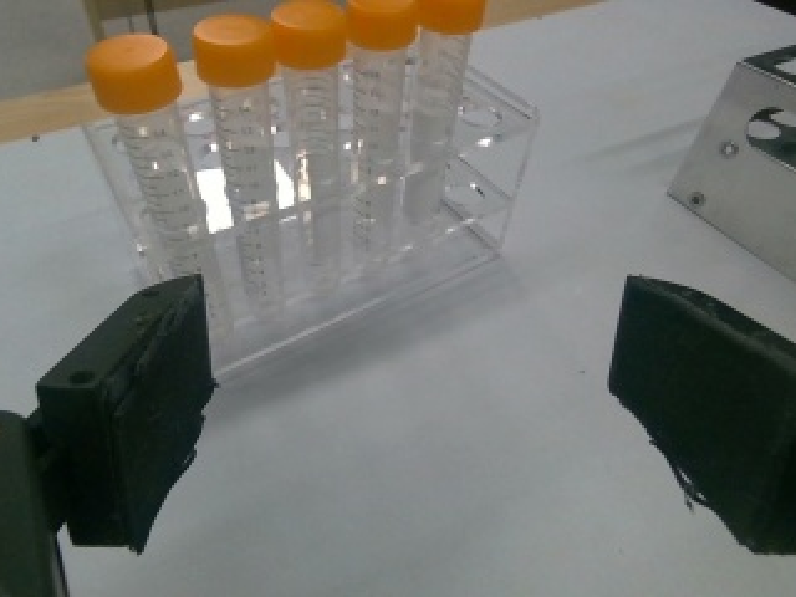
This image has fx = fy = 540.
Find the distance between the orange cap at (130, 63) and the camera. 127 mm from the camera.
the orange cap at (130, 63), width Around 20 mm across.
